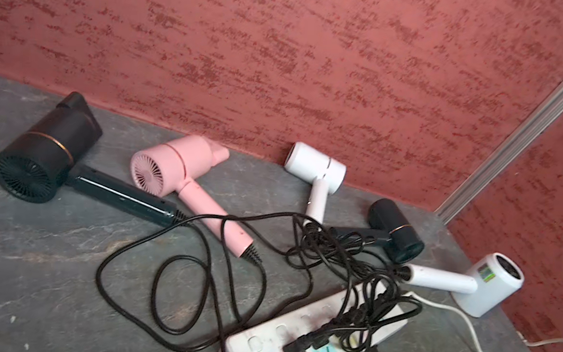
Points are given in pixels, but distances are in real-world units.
distance from point x=353, y=98 to point x=112, y=121 is roughly 0.455 m
Of the pair point x=316, y=328 and point x=353, y=98, the one farther out is point x=353, y=98.
The real-world distance between point x=56, y=175 and point x=316, y=328 is approximately 0.352 m.
